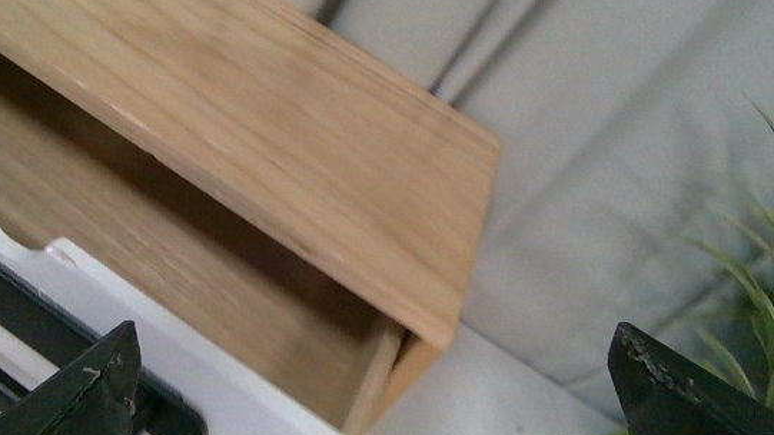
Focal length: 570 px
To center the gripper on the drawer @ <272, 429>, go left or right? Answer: left
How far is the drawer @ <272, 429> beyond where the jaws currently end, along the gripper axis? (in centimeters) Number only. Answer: 5.9
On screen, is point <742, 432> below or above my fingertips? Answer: below
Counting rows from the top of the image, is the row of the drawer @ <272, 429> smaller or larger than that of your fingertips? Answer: larger
